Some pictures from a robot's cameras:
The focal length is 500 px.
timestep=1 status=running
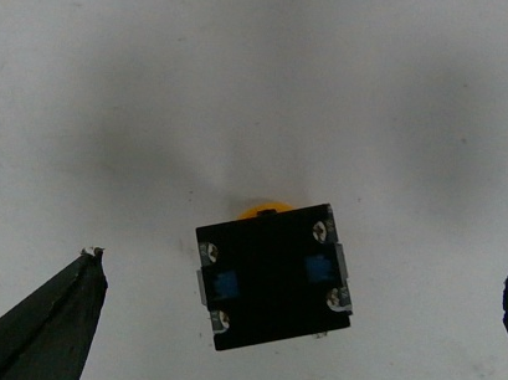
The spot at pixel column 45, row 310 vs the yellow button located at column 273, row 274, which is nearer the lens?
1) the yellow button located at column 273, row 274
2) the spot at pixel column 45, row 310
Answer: 2)
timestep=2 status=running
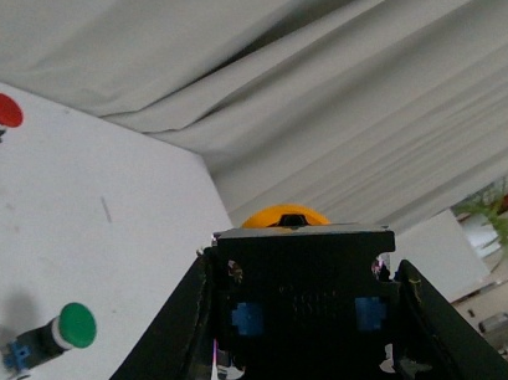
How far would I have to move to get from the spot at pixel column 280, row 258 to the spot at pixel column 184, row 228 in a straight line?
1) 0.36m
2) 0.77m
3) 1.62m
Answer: 2)
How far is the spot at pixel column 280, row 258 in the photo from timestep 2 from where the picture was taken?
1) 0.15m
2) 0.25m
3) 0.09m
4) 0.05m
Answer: 3)
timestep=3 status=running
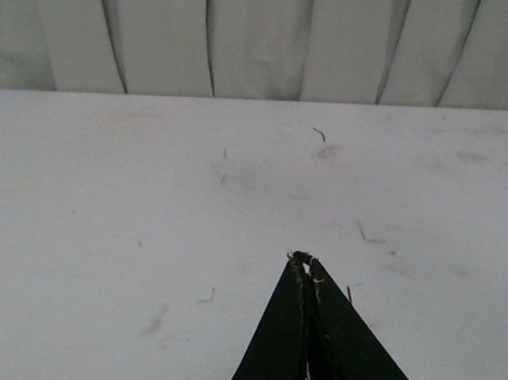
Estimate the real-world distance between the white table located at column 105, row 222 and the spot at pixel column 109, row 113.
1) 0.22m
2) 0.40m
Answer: 1)
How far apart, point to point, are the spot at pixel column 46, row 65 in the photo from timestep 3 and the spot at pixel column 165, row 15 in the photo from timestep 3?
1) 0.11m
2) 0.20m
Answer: 2)
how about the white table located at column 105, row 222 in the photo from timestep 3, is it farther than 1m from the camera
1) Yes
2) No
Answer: 2)
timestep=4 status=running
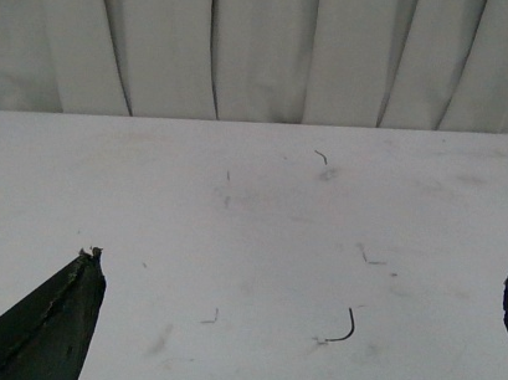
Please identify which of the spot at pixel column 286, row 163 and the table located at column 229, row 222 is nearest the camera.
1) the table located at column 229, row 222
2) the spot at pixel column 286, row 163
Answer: 1)
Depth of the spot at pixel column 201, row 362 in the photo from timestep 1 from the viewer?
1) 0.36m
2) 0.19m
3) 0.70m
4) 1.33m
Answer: 2)
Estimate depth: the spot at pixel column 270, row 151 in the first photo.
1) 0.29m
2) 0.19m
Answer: 2)
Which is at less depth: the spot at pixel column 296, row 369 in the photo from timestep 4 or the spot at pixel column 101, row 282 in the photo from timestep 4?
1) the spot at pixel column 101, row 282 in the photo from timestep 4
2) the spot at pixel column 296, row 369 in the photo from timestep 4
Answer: 1)
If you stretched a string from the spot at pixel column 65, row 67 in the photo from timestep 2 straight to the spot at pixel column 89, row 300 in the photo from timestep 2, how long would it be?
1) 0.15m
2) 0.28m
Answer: 2)
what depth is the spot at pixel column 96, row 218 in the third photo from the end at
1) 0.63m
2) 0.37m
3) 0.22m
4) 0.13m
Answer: 1)
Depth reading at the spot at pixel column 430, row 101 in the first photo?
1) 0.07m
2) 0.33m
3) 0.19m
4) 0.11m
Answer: 3)
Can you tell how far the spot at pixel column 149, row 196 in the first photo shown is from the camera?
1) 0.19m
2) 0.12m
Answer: 1)
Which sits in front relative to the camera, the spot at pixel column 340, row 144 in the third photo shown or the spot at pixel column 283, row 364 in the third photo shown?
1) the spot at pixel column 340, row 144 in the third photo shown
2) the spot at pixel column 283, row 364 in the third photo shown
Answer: 2)
